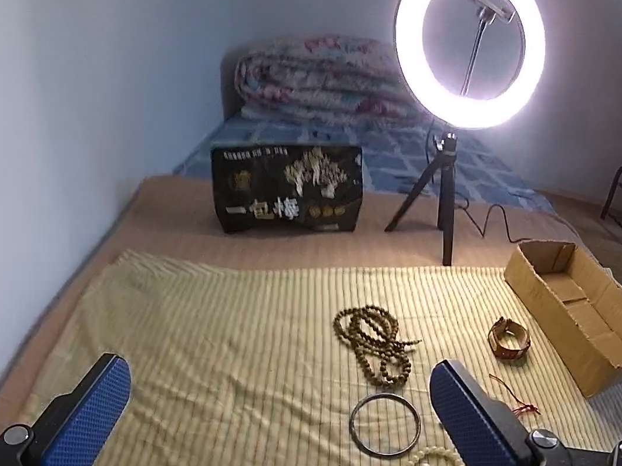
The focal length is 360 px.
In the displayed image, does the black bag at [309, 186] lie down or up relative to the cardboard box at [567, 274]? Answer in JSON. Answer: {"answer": "up"}
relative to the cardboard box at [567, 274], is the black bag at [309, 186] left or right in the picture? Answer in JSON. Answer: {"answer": "left"}
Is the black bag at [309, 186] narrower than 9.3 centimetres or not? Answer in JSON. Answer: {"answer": false}
